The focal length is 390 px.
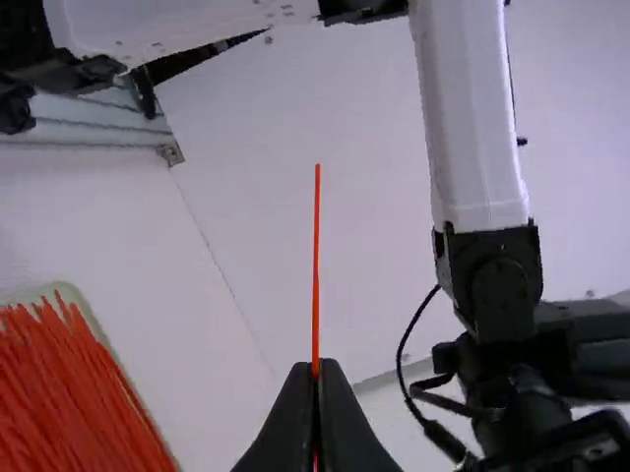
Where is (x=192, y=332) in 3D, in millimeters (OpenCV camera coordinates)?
(-211, 158, 657)

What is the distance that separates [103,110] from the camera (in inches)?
23.18

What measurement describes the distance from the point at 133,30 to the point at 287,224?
0.572 meters

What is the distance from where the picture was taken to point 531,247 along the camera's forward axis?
246mm

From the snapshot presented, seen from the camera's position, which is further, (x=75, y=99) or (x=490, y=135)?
(x=75, y=99)

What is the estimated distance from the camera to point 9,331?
0.355 meters

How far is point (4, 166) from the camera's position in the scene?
0.423 metres

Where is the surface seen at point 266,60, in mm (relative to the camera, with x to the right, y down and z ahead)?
(-98, -355, 757)

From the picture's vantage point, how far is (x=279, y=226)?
0.828 metres

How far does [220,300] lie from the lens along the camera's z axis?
806mm

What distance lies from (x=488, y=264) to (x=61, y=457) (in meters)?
0.400

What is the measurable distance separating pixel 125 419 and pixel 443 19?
1.625ft

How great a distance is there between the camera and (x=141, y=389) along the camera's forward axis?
19.29 inches

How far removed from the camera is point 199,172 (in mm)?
813

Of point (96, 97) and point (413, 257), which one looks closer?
point (96, 97)

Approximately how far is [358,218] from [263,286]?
0.259 m

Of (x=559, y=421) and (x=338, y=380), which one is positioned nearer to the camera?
(x=338, y=380)

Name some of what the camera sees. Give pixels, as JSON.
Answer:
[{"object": "thin red strap", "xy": [316, 265]}]
